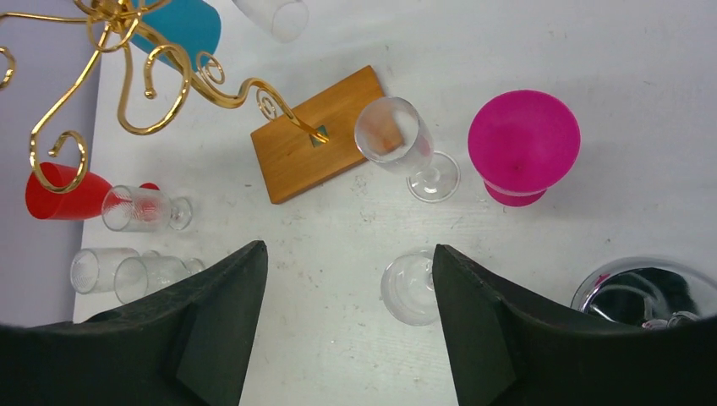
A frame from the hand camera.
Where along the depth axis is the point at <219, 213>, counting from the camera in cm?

60.0 centimeters.

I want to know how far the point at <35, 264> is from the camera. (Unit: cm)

66.1 centimeters.

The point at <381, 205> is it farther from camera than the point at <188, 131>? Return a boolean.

False

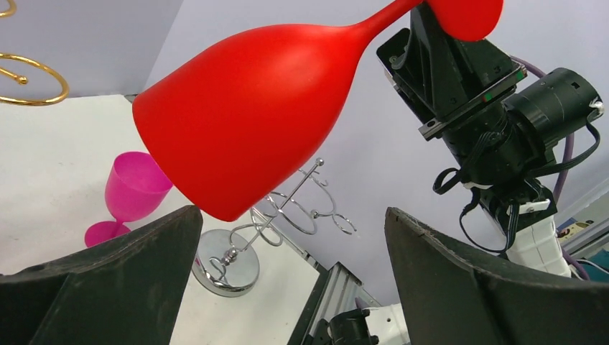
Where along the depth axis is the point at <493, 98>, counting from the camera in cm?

22.3 centimeters.

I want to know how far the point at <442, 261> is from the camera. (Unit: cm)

8.7 centimeters.

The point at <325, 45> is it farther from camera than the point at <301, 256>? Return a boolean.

False

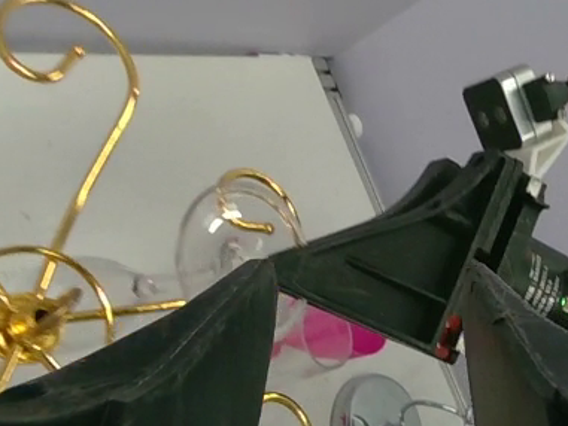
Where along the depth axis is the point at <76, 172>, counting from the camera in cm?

64.5 centimeters.

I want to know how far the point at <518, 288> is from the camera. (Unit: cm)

29.6 centimeters.

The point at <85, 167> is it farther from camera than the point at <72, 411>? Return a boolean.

True

